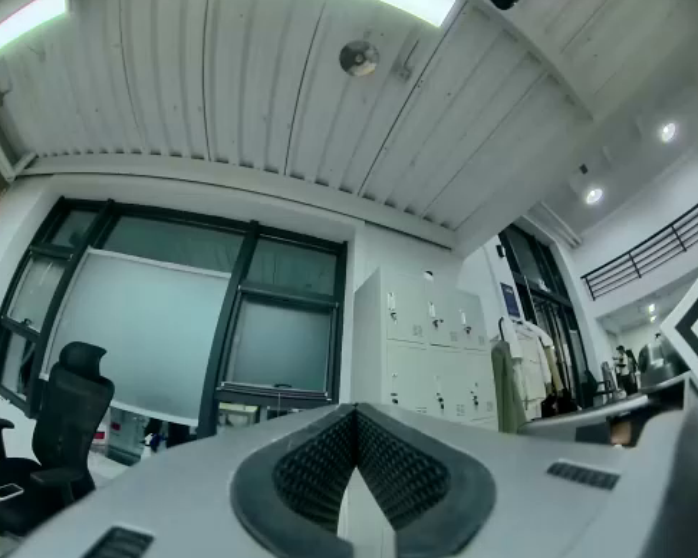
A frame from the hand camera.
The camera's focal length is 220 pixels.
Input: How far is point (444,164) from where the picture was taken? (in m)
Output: around 1.78 m
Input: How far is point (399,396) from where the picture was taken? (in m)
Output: around 0.92 m
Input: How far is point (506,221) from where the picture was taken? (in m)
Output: around 1.97 m
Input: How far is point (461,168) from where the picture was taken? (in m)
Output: around 1.79 m
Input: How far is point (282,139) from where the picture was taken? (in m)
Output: around 1.62 m
